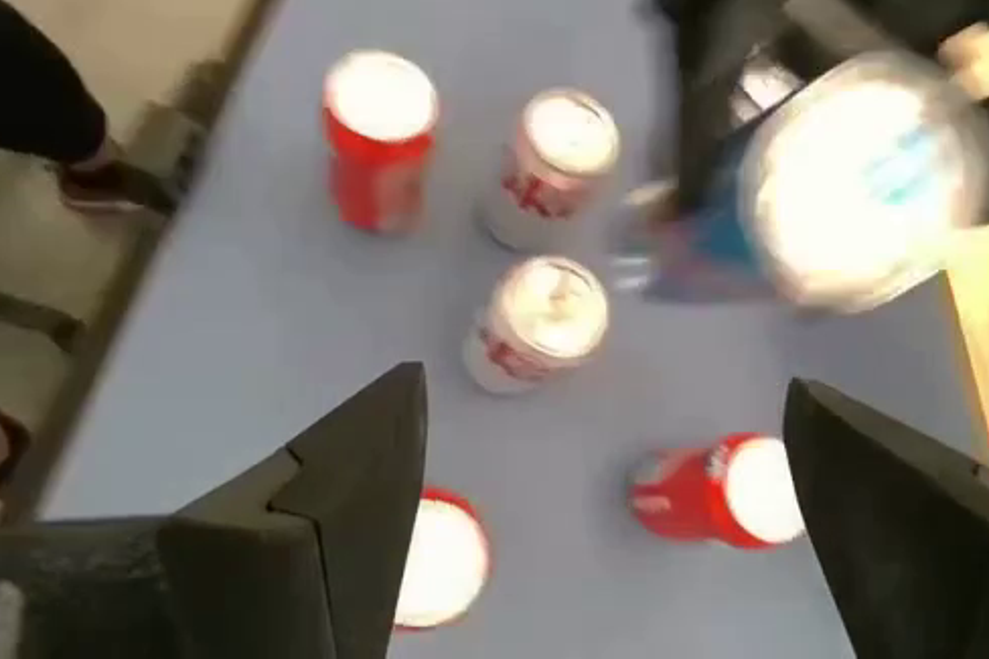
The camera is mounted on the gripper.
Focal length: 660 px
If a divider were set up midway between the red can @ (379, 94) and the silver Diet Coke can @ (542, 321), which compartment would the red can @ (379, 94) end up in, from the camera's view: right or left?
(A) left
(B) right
A
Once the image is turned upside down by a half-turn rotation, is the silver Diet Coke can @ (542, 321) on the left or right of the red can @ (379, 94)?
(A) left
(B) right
A
